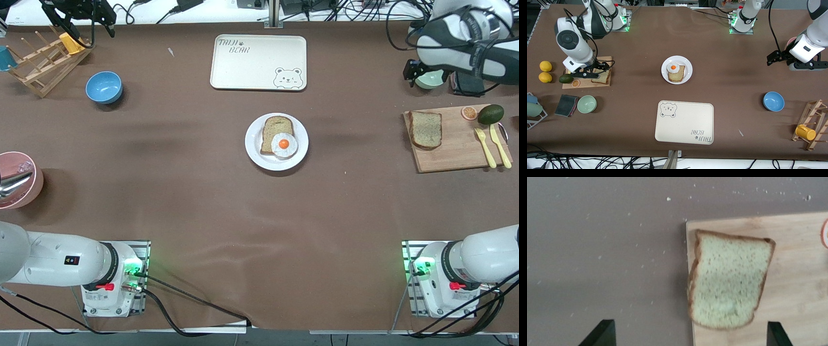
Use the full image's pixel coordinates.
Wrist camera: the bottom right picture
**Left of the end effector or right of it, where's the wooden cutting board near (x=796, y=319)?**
With the gripper as reference, the wooden cutting board near (x=796, y=319) sits to the right.

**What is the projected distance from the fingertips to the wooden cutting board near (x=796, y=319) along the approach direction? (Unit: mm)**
Along the gripper's pointing direction, the wooden cutting board near (x=796, y=319) lies ahead of the fingertips by 249mm.

